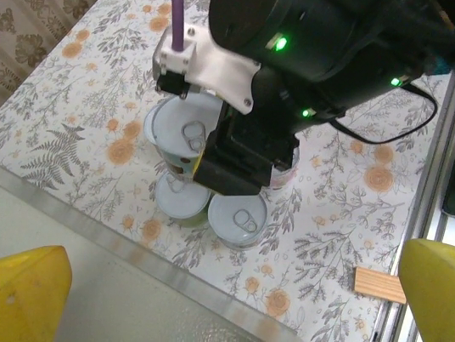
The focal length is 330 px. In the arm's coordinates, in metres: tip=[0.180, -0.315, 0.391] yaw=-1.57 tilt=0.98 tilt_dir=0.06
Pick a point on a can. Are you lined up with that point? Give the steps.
Can: at (184, 122)
Where the gripper would land if it went straight down: (263, 311)
Offset right in the image ~ -0.062 m
Offset up in the image ~ 0.157 m
Image right, in the arm's axes = (cos(yaw), sin(yaw)) = (cos(-1.57), sin(-1.57)) = (0.001, -1.000)
Image up, in the arm's axes = (-sin(yaw), cos(yaw)) = (1.000, 0.001)
Move = offset right * image right + offset up * image up = -0.062 * (0.001, -1.000) + 0.157 * (1.000, 0.001) = (0.157, 0.062) m
New position = tip + move = (0.180, -0.315) + (0.157, 0.062) = (0.337, -0.253) m
Distance to move = sqrt(0.157**2 + 0.062**2) = 0.169 m
Lined up (within 0.02 m)? 0.169 >= 0.02, so no
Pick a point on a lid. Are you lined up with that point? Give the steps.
Lid: at (180, 199)
Where the gripper would land if it went straight down: (263, 311)
Offset right in the image ~ -0.099 m
Offset up in the image ~ 0.129 m
Image right, in the arm's axes = (cos(yaw), sin(yaw)) = (cos(-1.57), sin(-1.57)) = (0.001, -1.000)
Image up, in the arm's axes = (-sin(yaw), cos(yaw)) = (1.000, 0.001)
Move = offset right * image right + offset up * image up = -0.099 * (0.001, -1.000) + 0.129 * (1.000, 0.001) = (0.129, 0.099) m
New position = tip + move = (0.180, -0.315) + (0.129, 0.099) = (0.309, -0.216) m
Distance to move = sqrt(0.129**2 + 0.099**2) = 0.163 m
Lined up (within 0.02 m)? 0.163 >= 0.02, so no
